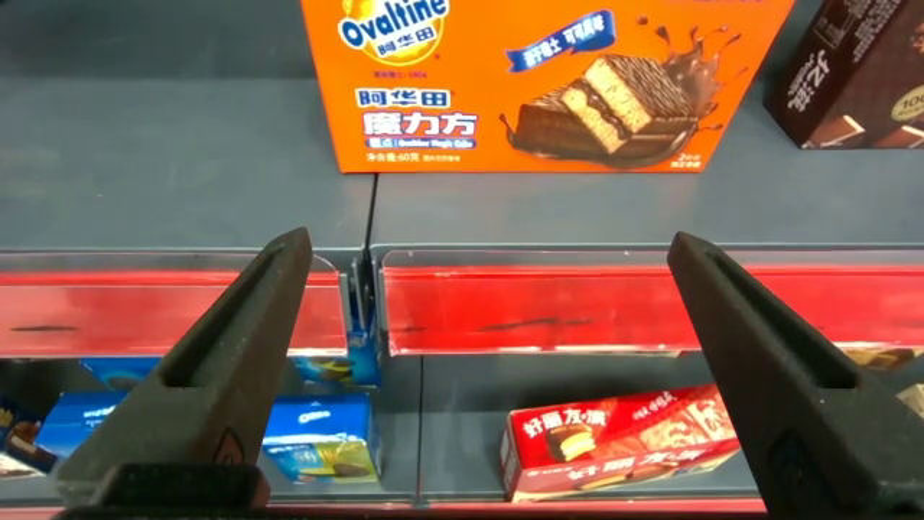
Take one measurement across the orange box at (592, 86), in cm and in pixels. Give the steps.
Actual size ≈ 17.6 cm
Opposite edges: (321, 86), (747, 86)
Size in pixels = 747 - 321 = 426 px
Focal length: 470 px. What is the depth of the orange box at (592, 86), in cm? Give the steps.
Distance = focal length × actual size / size in pixels = 470 × 17.6 / 426 = 19.4 cm
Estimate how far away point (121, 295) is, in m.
0.194
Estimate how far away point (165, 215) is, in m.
0.210
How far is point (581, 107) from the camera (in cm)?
20.2
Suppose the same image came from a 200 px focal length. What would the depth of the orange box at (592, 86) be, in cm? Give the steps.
Distance = focal length × actual size / size in pixels = 200 × 17.6 / 426 = 8.3 cm
